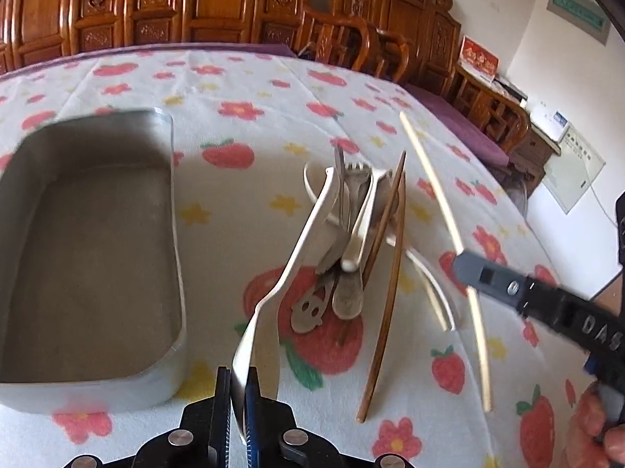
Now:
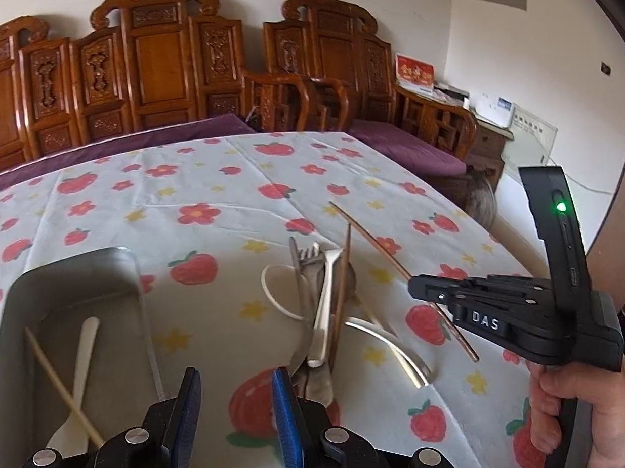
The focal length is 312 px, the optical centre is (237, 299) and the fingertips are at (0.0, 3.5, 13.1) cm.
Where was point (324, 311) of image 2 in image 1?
[364, 220]
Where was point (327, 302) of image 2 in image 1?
[367, 213]
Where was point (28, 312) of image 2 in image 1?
[36, 169]
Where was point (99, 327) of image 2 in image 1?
[114, 193]
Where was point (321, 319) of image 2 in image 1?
[360, 226]
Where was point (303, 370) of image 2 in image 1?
[333, 273]
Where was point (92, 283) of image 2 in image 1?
[117, 146]
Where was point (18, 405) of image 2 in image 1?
[2, 259]
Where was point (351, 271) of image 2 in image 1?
[397, 195]
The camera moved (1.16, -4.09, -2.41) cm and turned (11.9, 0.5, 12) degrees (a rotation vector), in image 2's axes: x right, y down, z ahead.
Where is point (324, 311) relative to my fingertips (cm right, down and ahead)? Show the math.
In image 1: (364, 220)
Lens distortion: too large to triangulate
Depth ≈ 24.3 cm
Right of the camera ≈ 7.0 cm
Down from the camera ≈ 0.9 cm
Offset = (right, down, depth) - fingertips = (7.0, 0.9, 24.3) - (0.0, 3.5, 13.1) = (7.0, -2.6, 11.2) cm
Between the fingers? no
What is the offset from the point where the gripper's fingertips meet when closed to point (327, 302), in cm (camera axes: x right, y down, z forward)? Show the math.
In image 1: (367, 213)
Lens distortion: too large to triangulate
Depth ≈ 24.6 cm
Right of the camera ≈ 7.3 cm
Down from the camera ≈ 0.2 cm
Offset = (right, down, depth) - fingertips = (7.3, 0.2, 24.6) - (0.0, 3.5, 13.1) = (7.3, -3.3, 11.5) cm
Between the fingers? no
